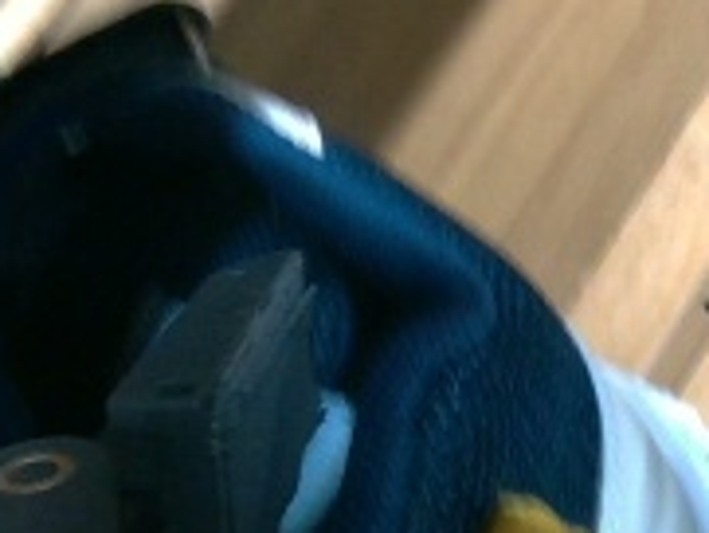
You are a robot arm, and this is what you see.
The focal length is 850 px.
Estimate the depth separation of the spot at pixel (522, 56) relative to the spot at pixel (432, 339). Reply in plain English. Along the viewing axis, the spot at pixel (522, 56) lies beyond the spot at pixel (432, 339) by 10.1 centimeters.
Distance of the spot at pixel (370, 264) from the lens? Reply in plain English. The z-distance from the camera to the spot at pixel (370, 264) is 12.4 centimeters.
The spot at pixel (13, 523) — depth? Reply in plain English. In camera coordinates, the spot at pixel (13, 523) has a depth of 7.0 centimeters.
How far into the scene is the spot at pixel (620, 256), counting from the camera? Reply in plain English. The estimated depth of the spot at pixel (620, 256) from the camera is 18.0 centimeters.
